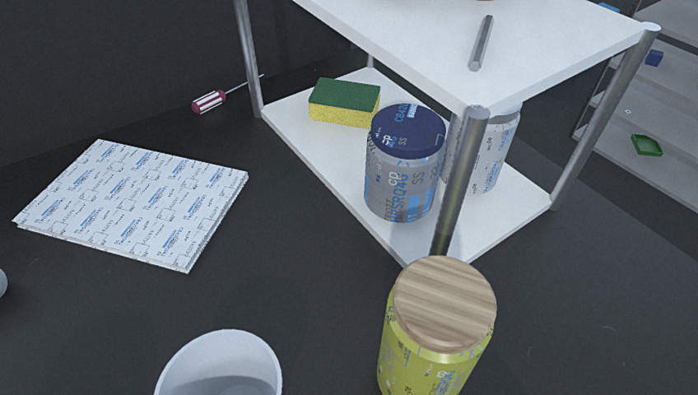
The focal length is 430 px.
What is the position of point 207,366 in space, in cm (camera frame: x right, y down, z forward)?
(-11.1, 13.2, 33.9)

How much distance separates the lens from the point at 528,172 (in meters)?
0.55

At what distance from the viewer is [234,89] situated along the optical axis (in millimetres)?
654

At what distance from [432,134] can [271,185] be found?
217 mm

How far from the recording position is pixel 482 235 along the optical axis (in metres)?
0.47

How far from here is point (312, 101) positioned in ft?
1.90

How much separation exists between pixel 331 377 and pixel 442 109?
42.0 cm

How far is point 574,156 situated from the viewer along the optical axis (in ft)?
1.49

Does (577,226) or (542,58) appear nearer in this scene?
(542,58)

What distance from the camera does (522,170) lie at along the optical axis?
556 mm

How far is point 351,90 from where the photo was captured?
59.3 cm

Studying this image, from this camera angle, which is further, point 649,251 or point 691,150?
point 691,150

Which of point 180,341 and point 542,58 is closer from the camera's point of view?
point 542,58

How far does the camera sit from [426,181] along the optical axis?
1.420ft

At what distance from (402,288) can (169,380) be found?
179 millimetres

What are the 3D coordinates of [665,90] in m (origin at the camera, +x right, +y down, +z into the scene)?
(1.046, -0.355, 1.430)

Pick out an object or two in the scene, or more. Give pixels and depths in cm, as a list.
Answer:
- jar (403, 161): 41.1 cm
- sponge (344, 102): 57.3 cm
- book (136, 204): 49.4 cm

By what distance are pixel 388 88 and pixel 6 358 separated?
0.55m
